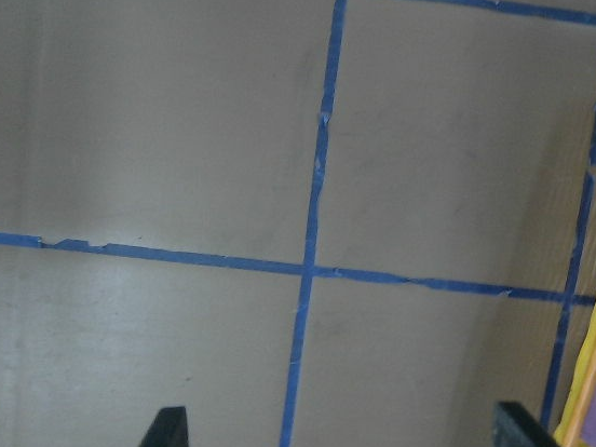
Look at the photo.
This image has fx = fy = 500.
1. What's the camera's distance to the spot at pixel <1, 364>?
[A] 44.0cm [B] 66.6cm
A
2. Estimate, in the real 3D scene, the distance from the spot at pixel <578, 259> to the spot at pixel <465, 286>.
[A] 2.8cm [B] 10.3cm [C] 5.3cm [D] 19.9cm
B
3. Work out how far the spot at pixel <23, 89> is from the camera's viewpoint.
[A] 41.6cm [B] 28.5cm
A
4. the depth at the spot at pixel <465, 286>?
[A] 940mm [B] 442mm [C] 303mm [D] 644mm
B
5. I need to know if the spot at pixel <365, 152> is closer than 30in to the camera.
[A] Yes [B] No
A
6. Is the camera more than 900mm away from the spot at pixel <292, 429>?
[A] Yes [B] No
B
